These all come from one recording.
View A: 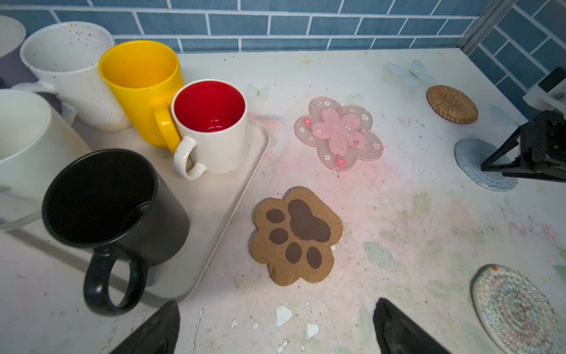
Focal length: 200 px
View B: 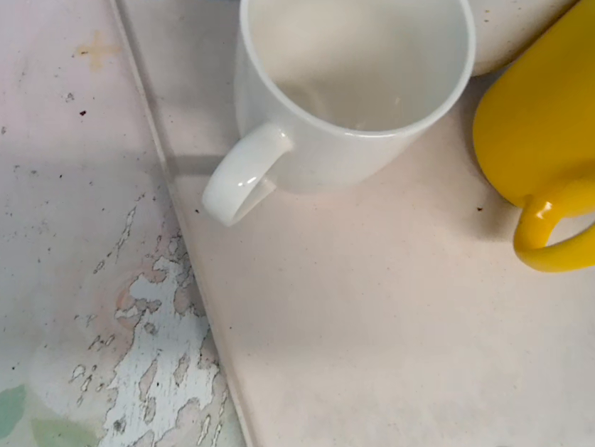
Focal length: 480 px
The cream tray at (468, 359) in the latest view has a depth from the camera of 252 millimeters.
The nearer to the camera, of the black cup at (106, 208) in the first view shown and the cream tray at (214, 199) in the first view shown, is the black cup.
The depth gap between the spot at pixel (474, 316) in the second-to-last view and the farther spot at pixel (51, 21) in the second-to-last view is 95 millimeters.
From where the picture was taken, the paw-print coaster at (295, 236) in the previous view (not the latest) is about 259 millimeters away.
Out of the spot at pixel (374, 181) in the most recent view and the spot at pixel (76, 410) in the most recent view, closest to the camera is the spot at pixel (76, 410) in the most recent view.
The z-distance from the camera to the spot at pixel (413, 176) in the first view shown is 329 millimeters.
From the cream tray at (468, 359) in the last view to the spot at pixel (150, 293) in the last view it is 160 millimeters.
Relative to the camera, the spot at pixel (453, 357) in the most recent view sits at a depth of 251 millimeters.
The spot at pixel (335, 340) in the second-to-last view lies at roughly 219 millimeters from the camera.
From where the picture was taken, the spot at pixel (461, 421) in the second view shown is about 245 millimeters away.
